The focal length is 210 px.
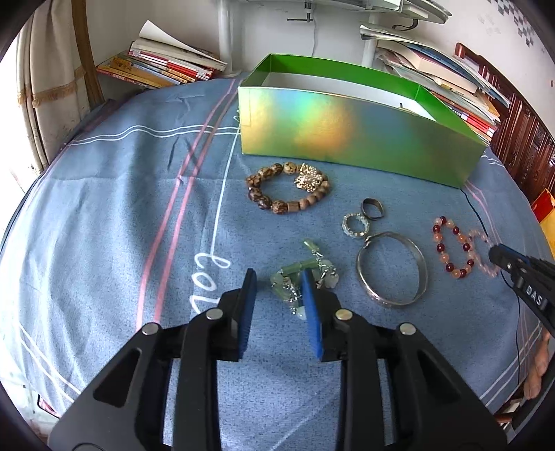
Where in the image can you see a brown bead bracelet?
(265,203)

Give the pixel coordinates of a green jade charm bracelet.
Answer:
(295, 273)

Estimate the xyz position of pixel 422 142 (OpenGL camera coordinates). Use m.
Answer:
(0.143, 0.077, -0.165)

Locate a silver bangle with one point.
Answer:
[382, 299]

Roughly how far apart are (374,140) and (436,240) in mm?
109

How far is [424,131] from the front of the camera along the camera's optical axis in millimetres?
155

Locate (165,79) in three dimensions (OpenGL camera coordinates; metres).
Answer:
(-0.243, 0.307, -0.345)

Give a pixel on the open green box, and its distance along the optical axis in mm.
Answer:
[347, 138], 180 mm

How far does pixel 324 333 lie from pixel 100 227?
0.204 metres

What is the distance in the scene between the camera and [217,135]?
235 millimetres

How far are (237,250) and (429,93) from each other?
379 mm

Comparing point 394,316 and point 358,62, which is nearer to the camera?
point 394,316

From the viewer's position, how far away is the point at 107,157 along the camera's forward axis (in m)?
0.216

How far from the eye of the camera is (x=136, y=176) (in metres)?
0.186

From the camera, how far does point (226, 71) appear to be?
416 millimetres

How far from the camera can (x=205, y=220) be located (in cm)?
16.0

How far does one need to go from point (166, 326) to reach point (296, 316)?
0.081m

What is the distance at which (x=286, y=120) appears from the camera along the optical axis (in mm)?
173

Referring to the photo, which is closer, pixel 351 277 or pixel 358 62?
pixel 351 277

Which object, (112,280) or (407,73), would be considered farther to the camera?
(407,73)

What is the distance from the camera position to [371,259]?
0.472ft
